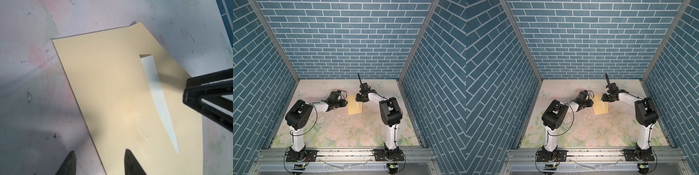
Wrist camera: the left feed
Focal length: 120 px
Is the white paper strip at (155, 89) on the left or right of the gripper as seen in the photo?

With the gripper as reference, the white paper strip at (155, 89) sits to the right.

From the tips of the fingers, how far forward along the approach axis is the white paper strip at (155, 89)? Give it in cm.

In the pointing direction, the distance still to close between the jaws and the white paper strip at (155, 89) is 8.9 cm.

